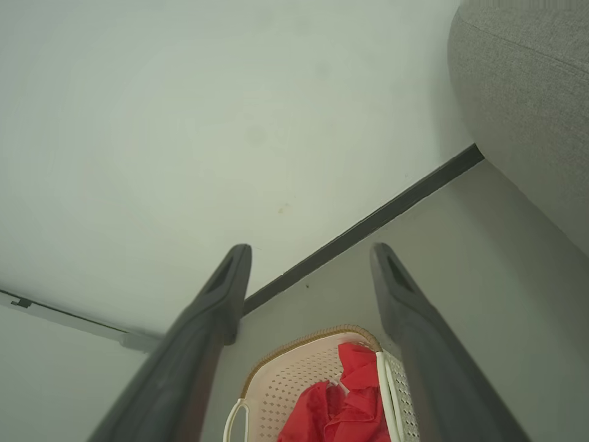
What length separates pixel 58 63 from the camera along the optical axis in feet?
1.47

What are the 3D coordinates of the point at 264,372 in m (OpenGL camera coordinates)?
(-0.054, -0.273, -0.525)

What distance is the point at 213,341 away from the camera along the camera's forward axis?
3.21 inches

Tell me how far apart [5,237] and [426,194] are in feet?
2.89

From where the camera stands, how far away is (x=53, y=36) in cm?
42.5

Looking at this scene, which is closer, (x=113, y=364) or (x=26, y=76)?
(x=26, y=76)

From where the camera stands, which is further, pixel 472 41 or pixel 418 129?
pixel 418 129

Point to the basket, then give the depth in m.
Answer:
[297,361], 0.508 m

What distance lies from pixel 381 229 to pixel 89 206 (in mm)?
596

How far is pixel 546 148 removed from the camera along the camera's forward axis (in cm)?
24.6

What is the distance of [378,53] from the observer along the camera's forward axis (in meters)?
0.45

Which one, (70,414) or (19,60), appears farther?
(70,414)

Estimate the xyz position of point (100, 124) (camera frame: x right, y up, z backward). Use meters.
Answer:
(-0.305, 0.151, -0.507)

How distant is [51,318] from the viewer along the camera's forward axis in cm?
77.2

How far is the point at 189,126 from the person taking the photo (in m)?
0.51

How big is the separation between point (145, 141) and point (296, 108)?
25.6 centimetres

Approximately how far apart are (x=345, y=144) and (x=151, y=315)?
709 mm

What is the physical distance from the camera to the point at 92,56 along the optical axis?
1.454 ft
